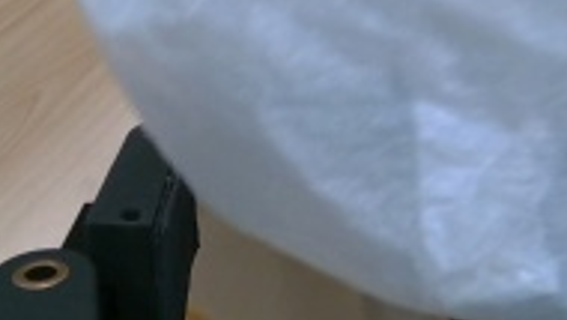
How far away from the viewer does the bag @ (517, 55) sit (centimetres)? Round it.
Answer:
Approx. 6 cm.
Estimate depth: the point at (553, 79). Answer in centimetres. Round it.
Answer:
Approx. 6 cm.
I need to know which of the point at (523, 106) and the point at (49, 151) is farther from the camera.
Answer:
The point at (49, 151).
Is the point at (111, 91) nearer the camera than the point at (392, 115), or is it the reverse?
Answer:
The point at (392, 115).
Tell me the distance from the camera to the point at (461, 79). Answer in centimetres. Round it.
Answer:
Approx. 7 cm.
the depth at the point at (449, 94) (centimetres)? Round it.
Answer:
Approx. 7 cm.
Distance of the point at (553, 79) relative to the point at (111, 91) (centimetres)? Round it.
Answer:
Approx. 36 cm.
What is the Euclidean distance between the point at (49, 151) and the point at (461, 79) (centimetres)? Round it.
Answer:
Approx. 34 cm.
